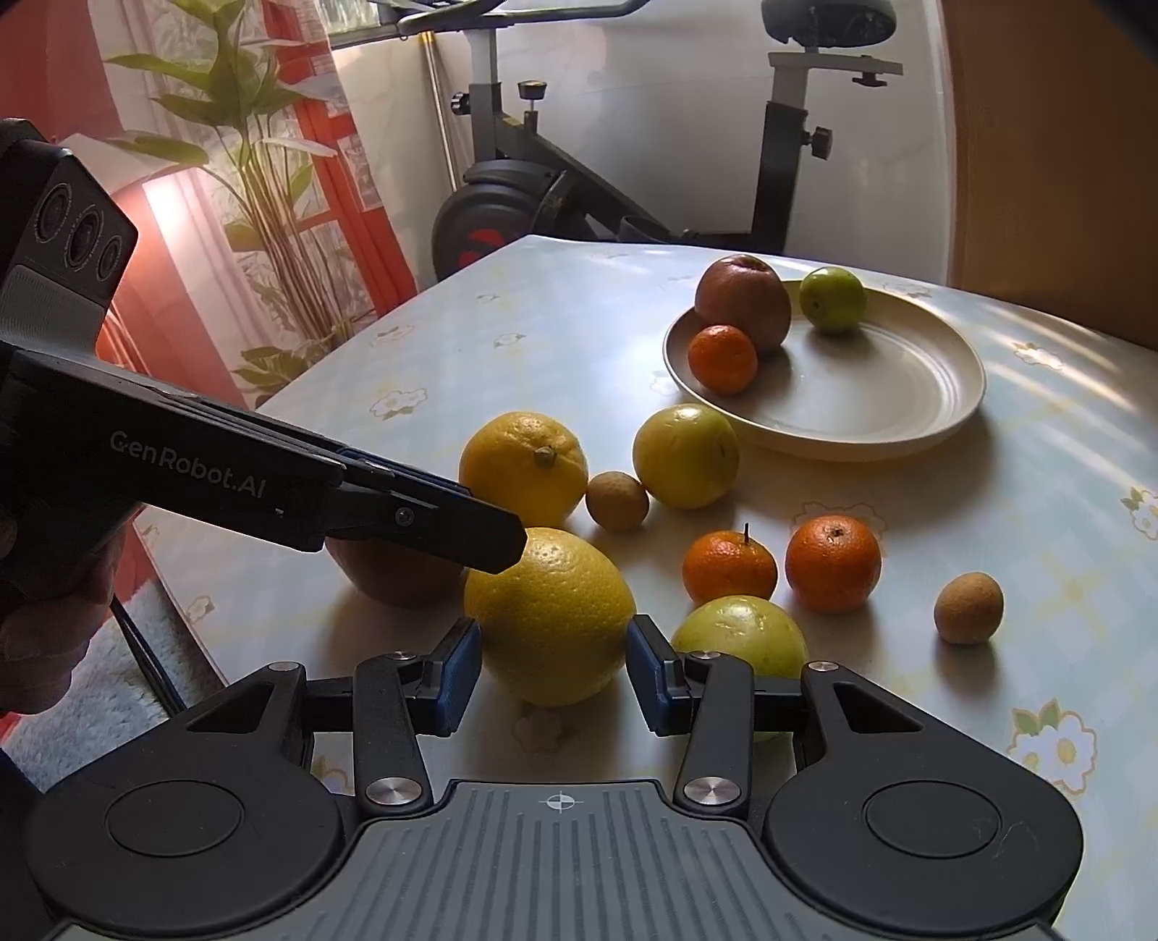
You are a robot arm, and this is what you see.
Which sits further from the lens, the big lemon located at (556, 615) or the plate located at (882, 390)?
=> the plate
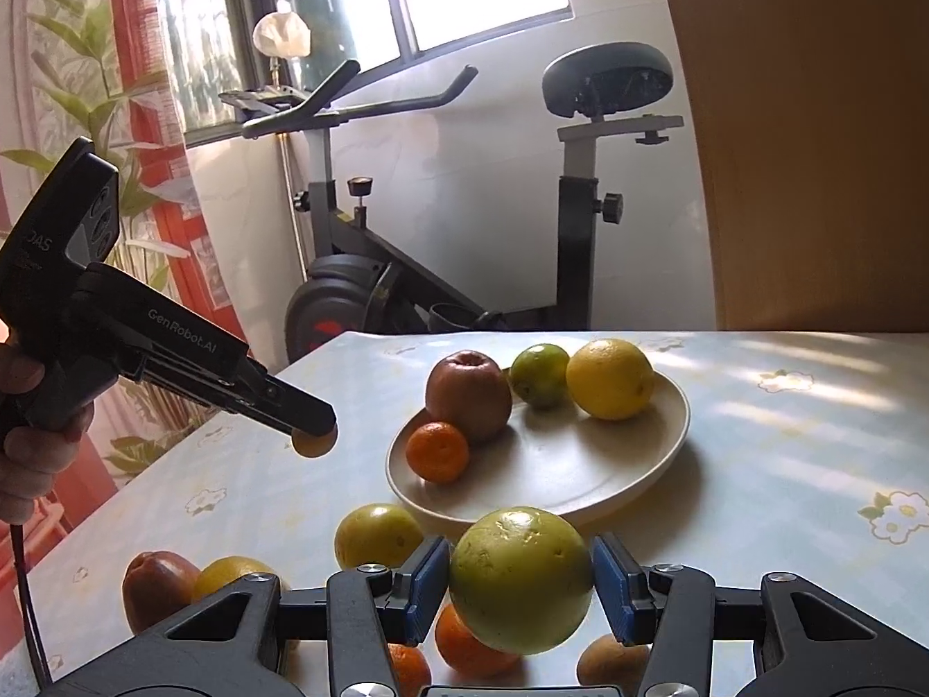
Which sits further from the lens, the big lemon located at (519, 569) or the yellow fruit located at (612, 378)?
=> the yellow fruit
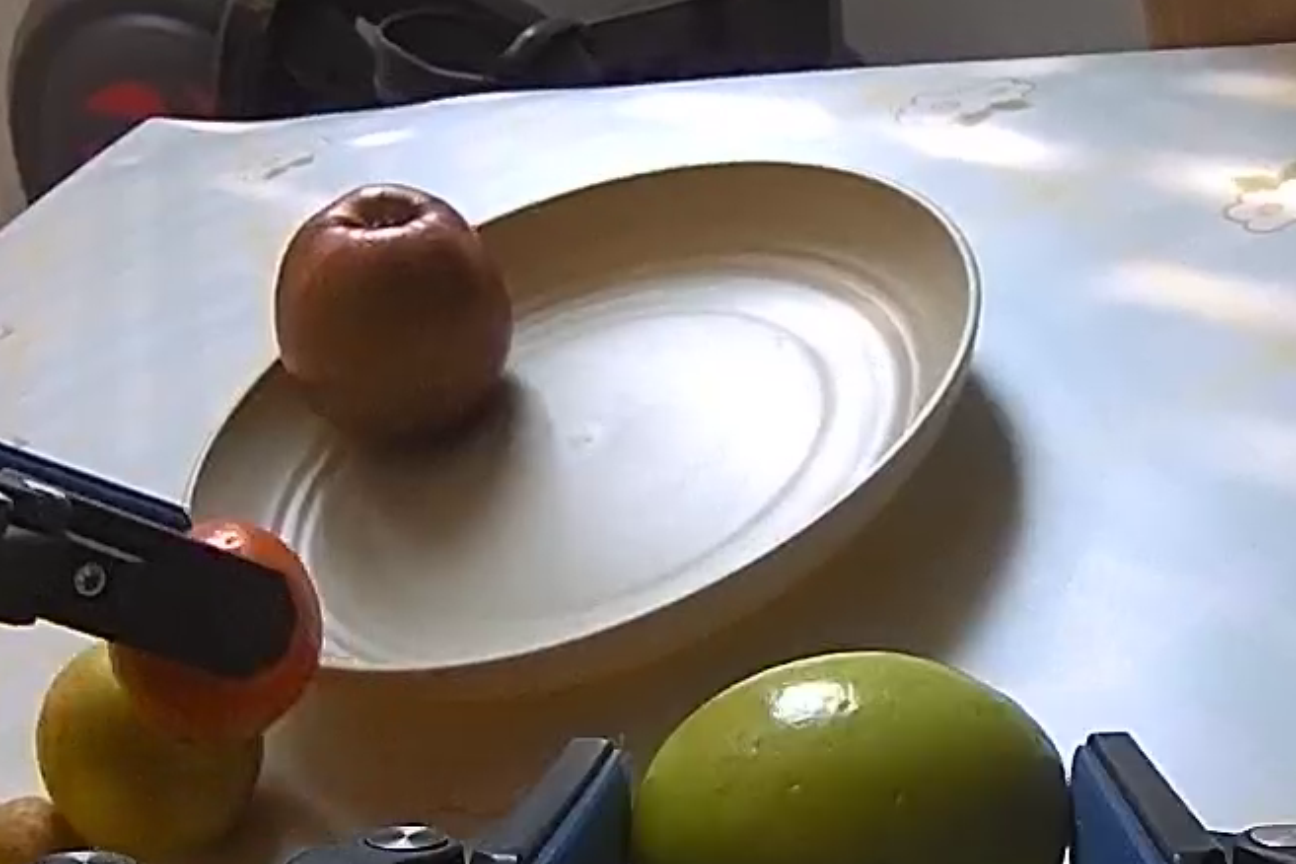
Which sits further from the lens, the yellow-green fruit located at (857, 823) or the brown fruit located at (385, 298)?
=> the brown fruit
